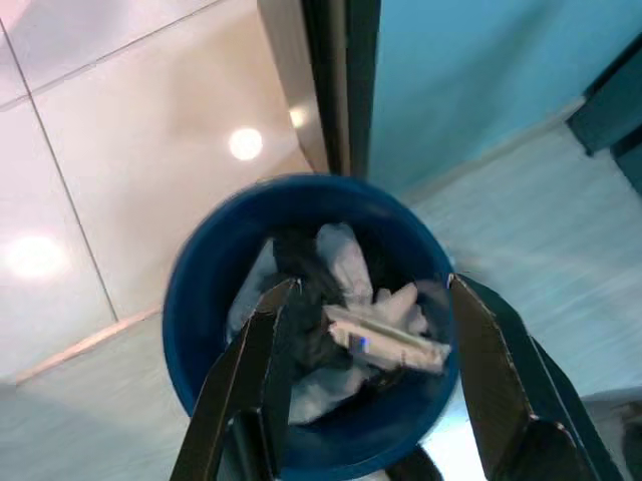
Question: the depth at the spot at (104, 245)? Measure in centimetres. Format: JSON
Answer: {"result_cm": 77.2}

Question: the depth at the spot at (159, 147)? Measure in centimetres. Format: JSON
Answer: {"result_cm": 81.1}

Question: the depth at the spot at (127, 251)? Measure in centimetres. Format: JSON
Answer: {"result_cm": 76.4}

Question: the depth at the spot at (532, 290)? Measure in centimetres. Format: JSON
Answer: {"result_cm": 67.3}

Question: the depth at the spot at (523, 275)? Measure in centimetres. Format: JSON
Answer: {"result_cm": 68.1}

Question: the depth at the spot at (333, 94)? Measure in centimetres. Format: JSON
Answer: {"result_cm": 36.3}

